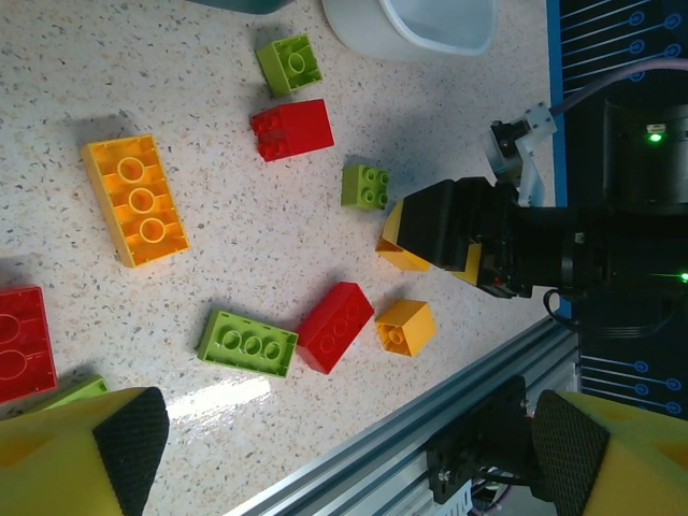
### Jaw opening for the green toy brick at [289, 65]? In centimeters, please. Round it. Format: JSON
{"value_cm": 4}

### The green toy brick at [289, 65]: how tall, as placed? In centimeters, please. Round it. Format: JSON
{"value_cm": 2}

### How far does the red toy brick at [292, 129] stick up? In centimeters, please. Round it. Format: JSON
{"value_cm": 3}

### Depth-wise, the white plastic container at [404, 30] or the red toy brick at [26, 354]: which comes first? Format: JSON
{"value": "red toy brick"}

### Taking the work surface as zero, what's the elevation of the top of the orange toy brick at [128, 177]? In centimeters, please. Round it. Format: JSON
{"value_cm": 2}

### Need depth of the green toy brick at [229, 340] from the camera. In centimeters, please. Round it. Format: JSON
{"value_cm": 26}

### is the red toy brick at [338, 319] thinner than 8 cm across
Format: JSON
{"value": true}

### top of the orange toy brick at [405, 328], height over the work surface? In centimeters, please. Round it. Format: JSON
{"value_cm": 3}

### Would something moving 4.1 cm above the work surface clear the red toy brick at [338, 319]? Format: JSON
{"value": true}

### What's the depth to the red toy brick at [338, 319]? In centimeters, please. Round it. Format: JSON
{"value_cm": 31}

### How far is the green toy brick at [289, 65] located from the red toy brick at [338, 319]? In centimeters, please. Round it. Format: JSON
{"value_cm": 18}

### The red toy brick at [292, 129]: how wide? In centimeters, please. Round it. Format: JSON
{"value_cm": 3}

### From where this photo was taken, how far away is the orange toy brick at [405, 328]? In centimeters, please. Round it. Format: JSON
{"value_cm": 34}

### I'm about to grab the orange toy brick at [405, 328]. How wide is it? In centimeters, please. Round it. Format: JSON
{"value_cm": 6}

